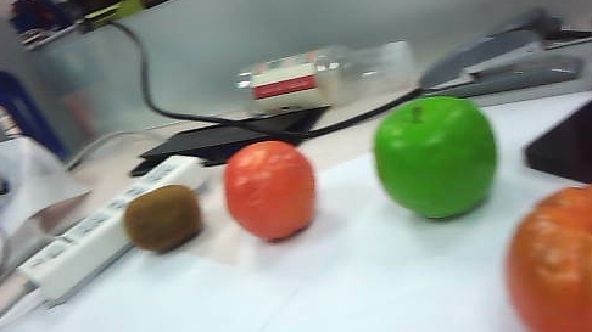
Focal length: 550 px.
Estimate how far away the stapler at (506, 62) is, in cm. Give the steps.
Actual size ≈ 5.4 cm
Opposite edges: (500, 25), (511, 89)
Apparent size = √((511 - 500)² + (89 - 25)²) = 65 px
Distance = focal length · actual size / apparent size = 550 · 5.4 / 65 = 45.7 cm
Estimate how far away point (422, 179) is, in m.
0.34
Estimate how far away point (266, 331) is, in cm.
35.7
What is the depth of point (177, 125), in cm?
83.4
